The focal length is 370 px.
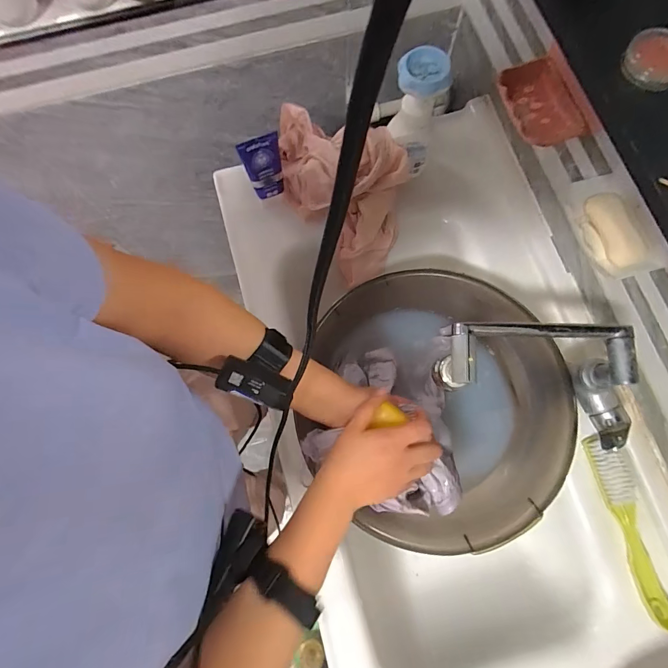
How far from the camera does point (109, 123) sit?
69.8 centimetres

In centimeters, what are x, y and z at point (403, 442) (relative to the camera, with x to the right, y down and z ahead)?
(7.4, 11.7, 39.6)

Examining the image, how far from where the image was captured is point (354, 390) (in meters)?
0.43

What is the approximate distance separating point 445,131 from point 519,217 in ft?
0.72

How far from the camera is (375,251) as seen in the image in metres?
0.65

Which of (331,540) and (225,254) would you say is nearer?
(331,540)

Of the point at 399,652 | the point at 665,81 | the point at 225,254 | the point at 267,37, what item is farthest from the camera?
the point at 225,254

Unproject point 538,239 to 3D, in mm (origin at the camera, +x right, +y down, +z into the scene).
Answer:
(374, -172, 674)

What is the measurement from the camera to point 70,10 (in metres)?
0.53

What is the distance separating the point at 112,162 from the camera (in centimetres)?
78.2

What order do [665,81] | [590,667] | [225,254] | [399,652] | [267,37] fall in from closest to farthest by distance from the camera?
1. [665,81]
2. [590,667]
3. [399,652]
4. [267,37]
5. [225,254]

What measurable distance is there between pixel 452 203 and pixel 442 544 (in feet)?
1.71

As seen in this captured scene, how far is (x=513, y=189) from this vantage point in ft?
2.23

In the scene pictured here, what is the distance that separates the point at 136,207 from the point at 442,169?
73.0 centimetres

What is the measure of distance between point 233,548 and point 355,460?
141mm

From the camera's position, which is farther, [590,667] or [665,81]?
[590,667]

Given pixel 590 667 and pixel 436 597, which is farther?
pixel 436 597

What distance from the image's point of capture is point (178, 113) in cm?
71.9

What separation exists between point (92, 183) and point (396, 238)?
26.90 inches

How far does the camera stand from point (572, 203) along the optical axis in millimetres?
452

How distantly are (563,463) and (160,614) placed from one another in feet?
1.48

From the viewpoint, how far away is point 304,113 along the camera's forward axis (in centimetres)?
60.3

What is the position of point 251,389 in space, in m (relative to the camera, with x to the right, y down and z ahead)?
(-0.076, 0.051, 0.343)
